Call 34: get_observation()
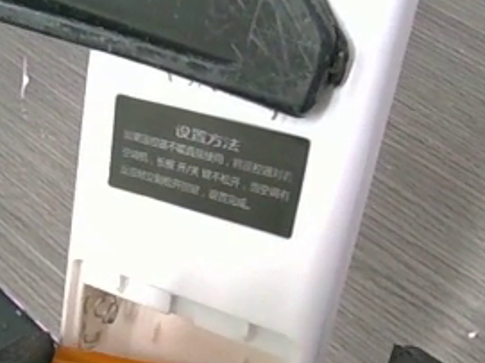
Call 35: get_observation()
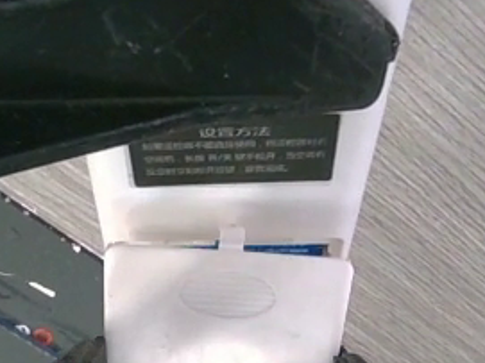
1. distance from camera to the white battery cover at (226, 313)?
0.132 m
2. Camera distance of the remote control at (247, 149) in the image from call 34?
0.115 m
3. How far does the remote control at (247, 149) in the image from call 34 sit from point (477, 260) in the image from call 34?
0.204 m
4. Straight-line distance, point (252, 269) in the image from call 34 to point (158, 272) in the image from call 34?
0.019 m
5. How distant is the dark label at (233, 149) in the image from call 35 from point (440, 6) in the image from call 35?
0.178 m
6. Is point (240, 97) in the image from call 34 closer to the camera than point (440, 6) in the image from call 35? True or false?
true
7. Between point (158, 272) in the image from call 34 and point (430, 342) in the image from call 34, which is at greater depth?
point (430, 342) in the image from call 34
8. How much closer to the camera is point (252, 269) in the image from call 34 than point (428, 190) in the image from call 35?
0.179 m
